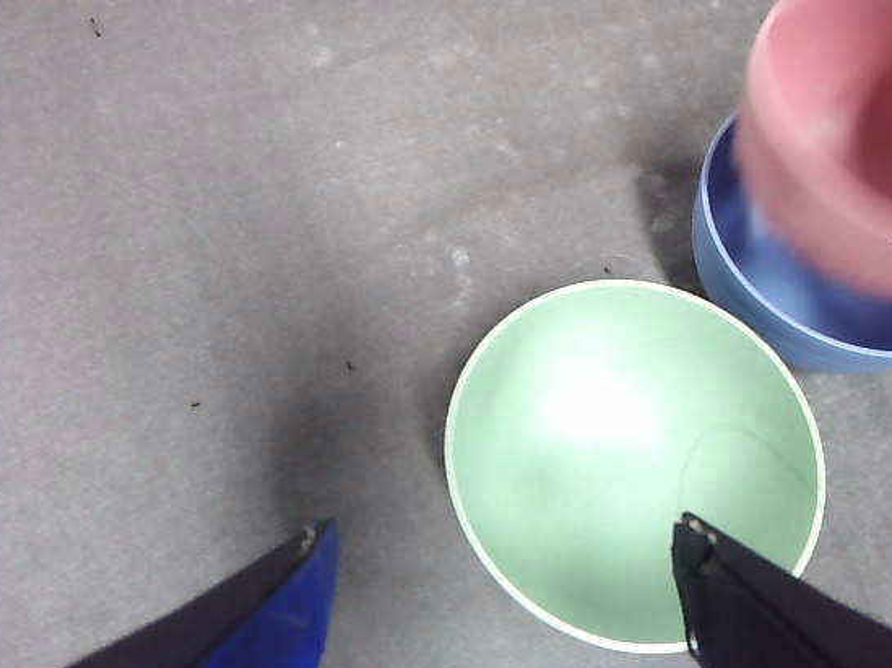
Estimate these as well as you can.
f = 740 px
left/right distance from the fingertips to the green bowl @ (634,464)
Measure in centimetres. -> 6.1 cm right
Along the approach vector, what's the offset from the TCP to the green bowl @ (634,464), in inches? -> 8.1 in
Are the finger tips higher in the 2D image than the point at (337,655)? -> Yes
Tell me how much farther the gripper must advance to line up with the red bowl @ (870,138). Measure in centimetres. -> 27.7 cm
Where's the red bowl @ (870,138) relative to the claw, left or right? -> Right
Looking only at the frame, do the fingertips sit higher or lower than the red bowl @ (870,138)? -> Lower
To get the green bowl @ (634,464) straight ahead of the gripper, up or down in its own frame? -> Down
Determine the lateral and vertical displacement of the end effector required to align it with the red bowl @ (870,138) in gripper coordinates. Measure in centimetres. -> 18.1 cm right / 6.0 cm up
